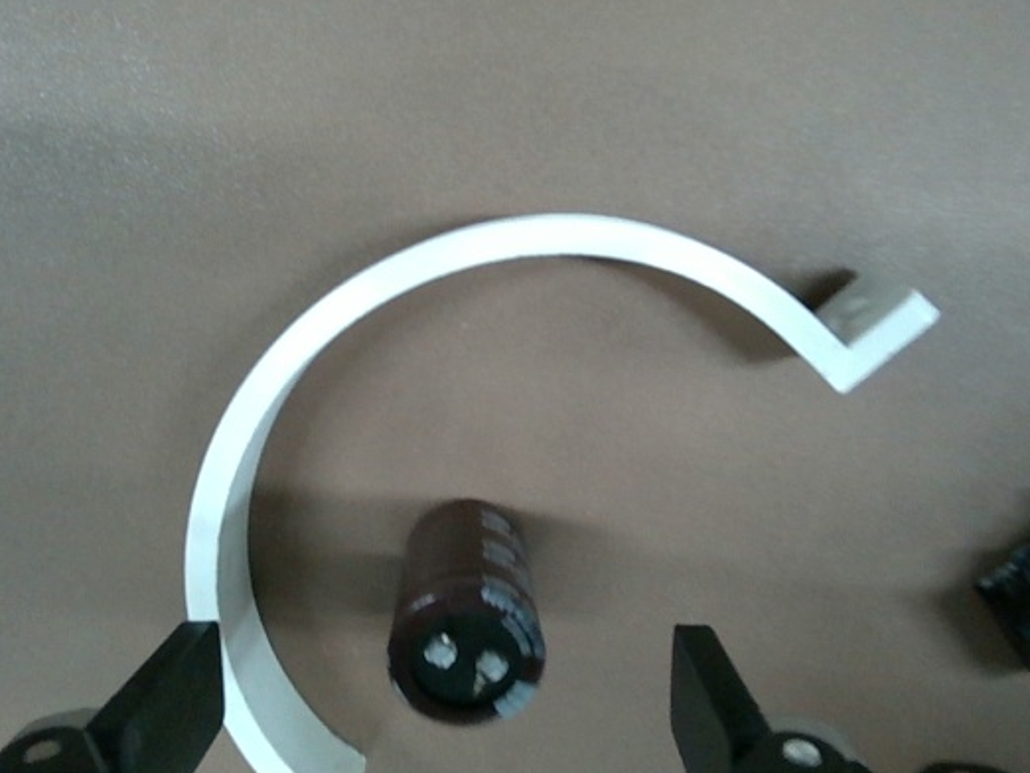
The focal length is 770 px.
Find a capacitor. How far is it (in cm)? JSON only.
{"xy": [464, 643], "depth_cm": 14.4}
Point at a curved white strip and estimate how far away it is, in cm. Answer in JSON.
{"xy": [869, 322], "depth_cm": 15.4}
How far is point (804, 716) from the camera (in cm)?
20.1
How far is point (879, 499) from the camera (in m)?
0.188
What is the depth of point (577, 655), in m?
0.195
